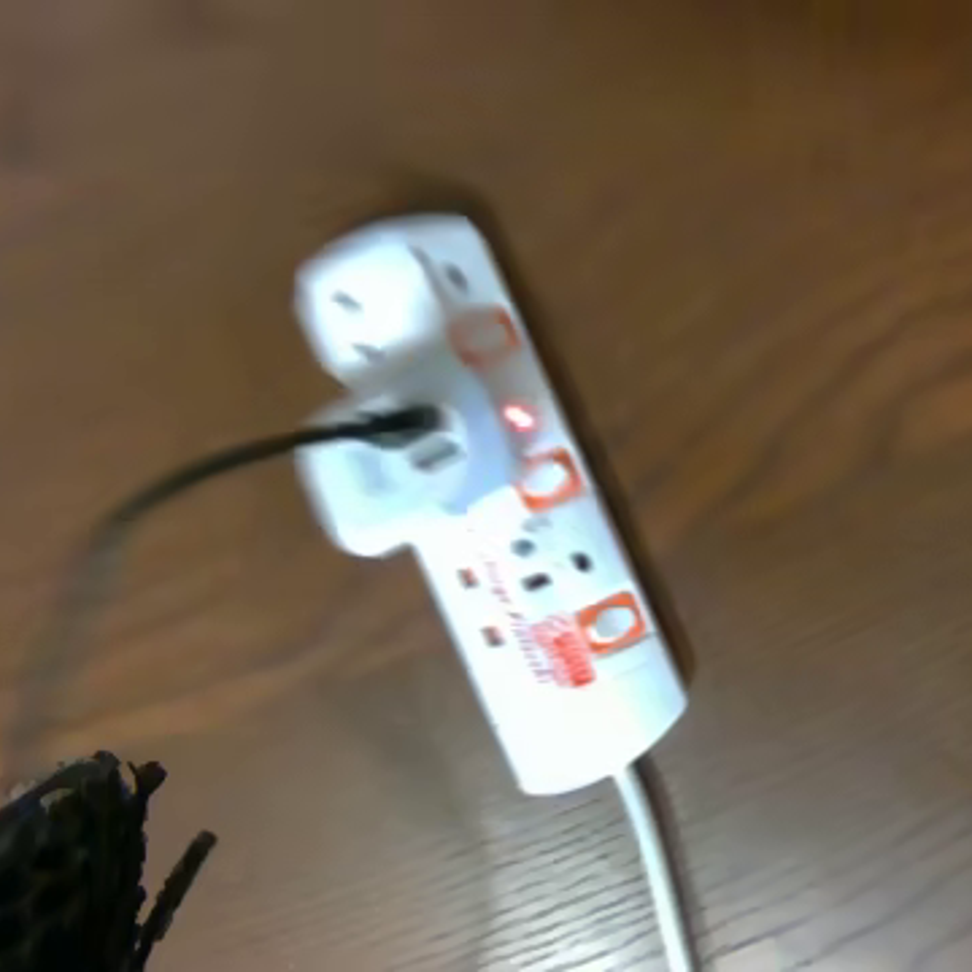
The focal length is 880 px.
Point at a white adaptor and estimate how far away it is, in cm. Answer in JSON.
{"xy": [479, 495], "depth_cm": 28.2}
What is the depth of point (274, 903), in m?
0.35
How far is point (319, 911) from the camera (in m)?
0.35
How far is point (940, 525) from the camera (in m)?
0.31
